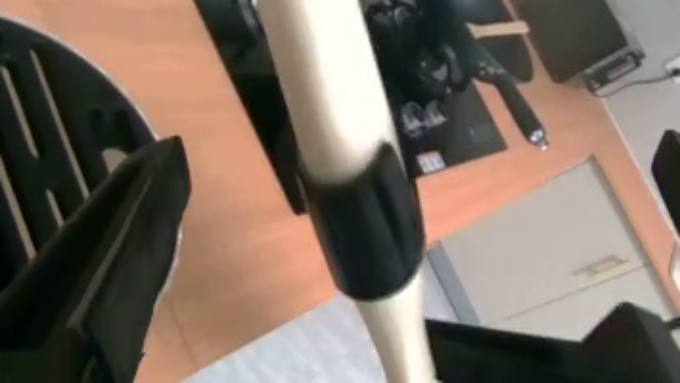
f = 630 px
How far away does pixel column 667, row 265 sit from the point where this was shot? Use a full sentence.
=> As far as I can tell, pixel column 667, row 265 is 1.86 meters from the camera.
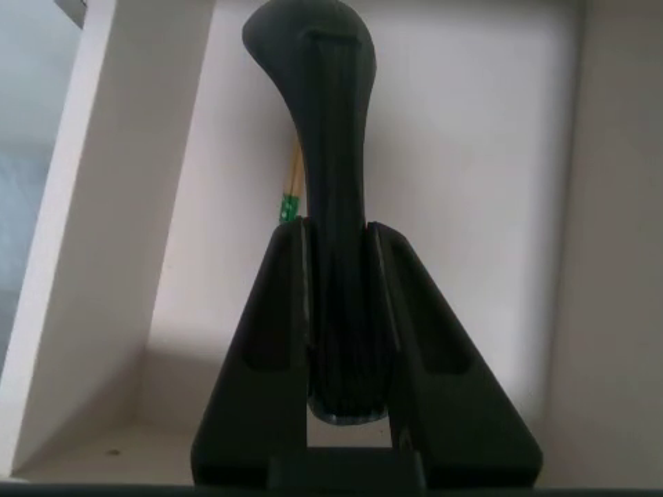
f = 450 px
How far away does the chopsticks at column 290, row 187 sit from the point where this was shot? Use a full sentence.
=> As far as I can tell, the chopsticks at column 290, row 187 are 0.39 meters from the camera.
